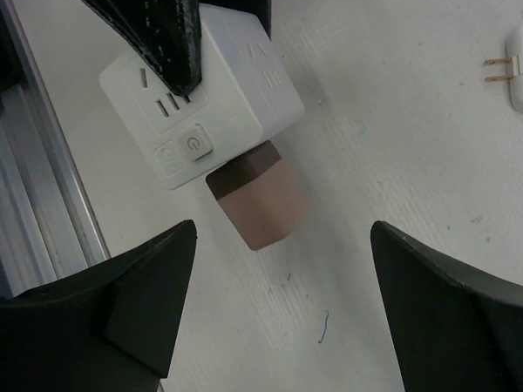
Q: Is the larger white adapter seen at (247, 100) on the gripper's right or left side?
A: Left.
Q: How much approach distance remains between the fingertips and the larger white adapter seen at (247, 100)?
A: Around 25 mm to go.
